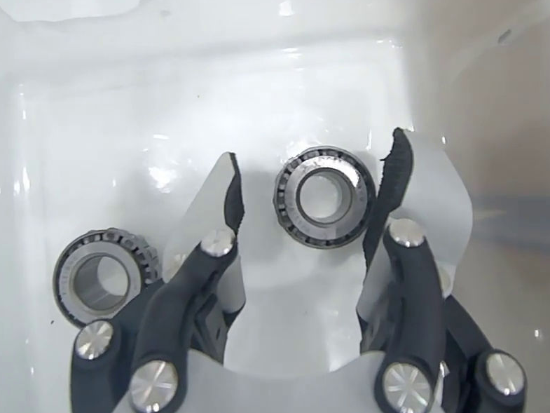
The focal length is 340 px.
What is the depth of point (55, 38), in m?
0.12
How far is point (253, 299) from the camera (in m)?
0.14
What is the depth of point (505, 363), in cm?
6.4
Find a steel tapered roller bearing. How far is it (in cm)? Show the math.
Position in the image: (325, 202)
Edges: (309, 247), (336, 148)
Apparent size = sqrt((336 - 309)^2 + (247 - 148)^2) = 103 px
Actual size: about 3.8 cm
Distance = focal length * actual size / apparent size = 340 * 3.8 / 103 = 12.5 cm
